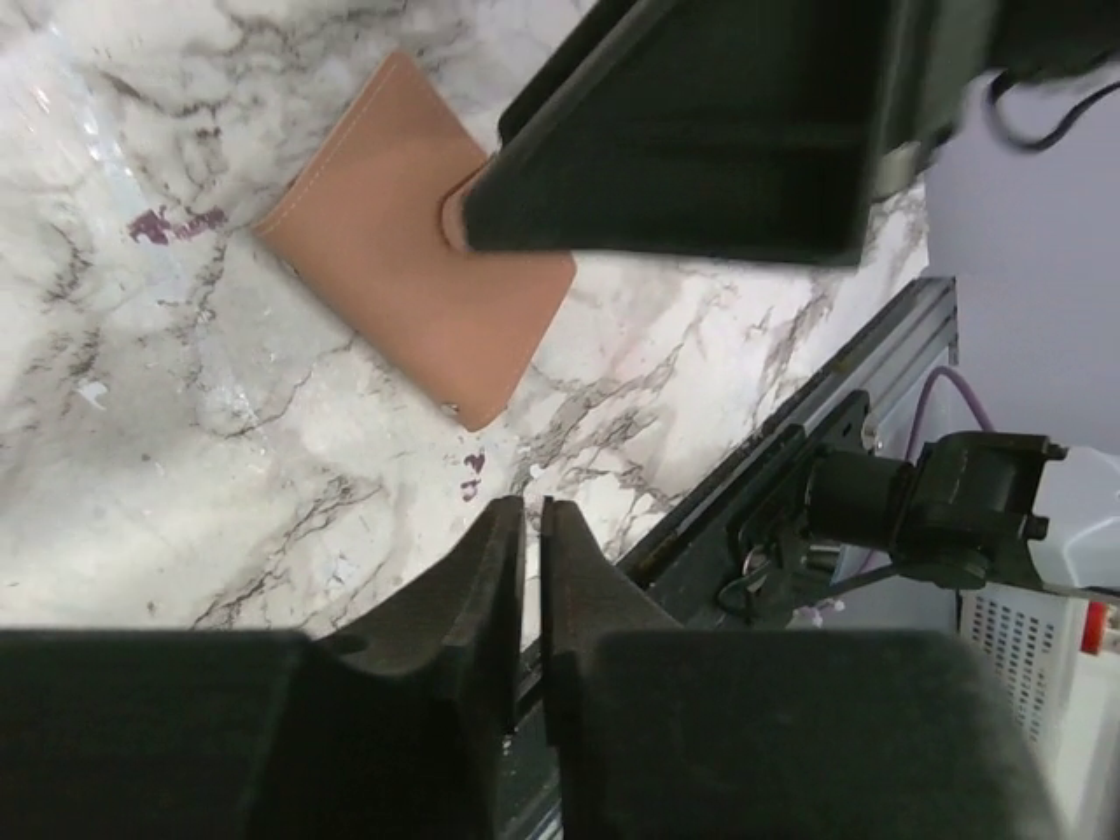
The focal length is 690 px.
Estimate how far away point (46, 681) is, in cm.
3.2
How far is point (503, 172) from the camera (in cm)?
13.5
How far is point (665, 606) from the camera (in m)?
0.383
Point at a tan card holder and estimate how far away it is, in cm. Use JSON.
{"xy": [368, 226], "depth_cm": 20.9}
